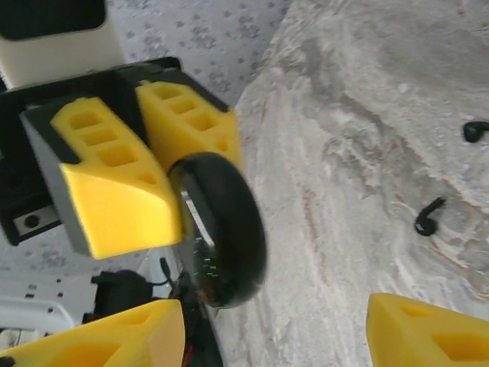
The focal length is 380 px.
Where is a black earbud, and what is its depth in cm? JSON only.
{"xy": [426, 227], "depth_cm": 28.9}
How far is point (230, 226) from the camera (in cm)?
9.9
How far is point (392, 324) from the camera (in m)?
0.075
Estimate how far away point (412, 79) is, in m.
0.365
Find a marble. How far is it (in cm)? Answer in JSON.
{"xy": [409, 39], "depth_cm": 38.8}
